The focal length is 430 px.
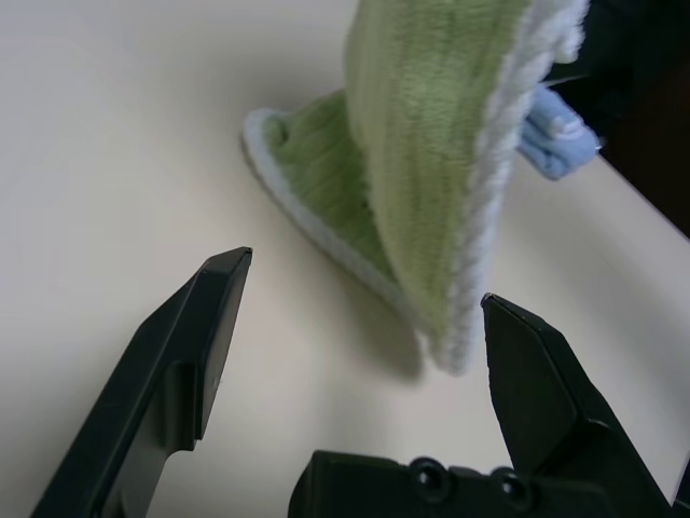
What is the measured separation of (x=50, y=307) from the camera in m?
0.151

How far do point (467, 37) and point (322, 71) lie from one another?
0.674 feet

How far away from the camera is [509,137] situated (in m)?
0.137

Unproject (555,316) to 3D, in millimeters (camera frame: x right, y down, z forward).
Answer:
(146, 38, 294)

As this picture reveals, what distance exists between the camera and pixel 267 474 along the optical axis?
0.500 ft

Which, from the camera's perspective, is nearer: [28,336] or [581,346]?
[28,336]

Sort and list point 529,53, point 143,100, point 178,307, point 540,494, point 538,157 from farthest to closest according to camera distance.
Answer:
point 538,157 > point 143,100 > point 529,53 > point 178,307 > point 540,494

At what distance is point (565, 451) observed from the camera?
0.085m

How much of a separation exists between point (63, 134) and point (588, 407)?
223 mm

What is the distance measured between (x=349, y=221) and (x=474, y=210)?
89 mm

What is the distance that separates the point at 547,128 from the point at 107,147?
1.316 ft

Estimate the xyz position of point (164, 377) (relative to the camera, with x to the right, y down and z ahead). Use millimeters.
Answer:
(-31, 20, 73)

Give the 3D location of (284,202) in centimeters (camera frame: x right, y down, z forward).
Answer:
(-3.2, -3.1, 22.4)

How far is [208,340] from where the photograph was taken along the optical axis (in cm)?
8.1

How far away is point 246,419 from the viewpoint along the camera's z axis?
15.9cm

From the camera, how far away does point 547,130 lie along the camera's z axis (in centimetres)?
43.0

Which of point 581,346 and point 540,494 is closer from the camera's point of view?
point 540,494

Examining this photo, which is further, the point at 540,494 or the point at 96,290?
the point at 96,290

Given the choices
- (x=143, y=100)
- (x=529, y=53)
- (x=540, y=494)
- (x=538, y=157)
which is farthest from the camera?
(x=538, y=157)

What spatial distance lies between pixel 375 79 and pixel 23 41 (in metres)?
0.176

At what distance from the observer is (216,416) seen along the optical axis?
15.6cm

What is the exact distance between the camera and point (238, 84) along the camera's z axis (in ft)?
0.876

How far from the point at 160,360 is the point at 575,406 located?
78mm
